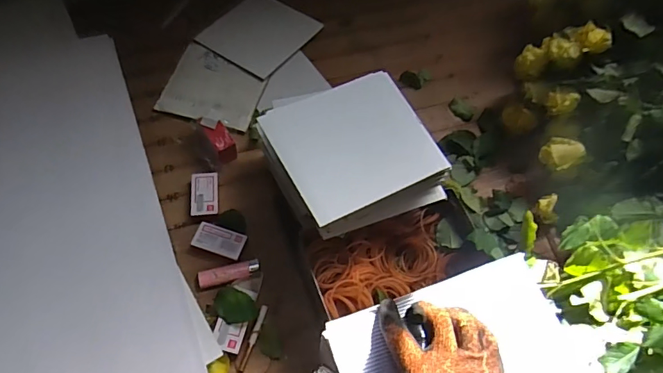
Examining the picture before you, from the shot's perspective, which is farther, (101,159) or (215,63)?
(215,63)

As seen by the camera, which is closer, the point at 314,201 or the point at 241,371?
the point at 314,201

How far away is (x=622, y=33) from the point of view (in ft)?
2.21

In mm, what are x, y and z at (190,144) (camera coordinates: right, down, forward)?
(-210, -61, 679)

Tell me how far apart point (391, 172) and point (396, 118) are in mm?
74

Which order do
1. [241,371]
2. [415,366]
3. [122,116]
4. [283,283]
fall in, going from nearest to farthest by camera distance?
[415,366] < [241,371] < [283,283] < [122,116]

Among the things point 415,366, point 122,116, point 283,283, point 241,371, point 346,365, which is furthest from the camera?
point 122,116

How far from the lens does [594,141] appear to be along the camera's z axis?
0.67m

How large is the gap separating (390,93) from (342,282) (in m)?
0.23

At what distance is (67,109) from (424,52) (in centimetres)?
58.7

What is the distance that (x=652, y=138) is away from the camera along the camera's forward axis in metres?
0.65

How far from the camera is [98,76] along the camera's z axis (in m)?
0.73

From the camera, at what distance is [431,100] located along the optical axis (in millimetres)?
782

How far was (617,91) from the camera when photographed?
2.150 ft

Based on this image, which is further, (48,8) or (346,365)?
(48,8)

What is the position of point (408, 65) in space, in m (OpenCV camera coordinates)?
(0.133, -0.207, 0.807)

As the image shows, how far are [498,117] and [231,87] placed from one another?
1.420 feet

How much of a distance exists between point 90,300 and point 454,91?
639 millimetres

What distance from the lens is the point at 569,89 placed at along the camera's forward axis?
2.137 ft

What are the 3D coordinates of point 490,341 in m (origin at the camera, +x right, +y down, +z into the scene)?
(0.138, 0.135, 0.388)

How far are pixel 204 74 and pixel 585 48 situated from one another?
0.58 metres

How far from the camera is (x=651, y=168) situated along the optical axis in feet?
2.15

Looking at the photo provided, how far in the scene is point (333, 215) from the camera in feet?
1.56
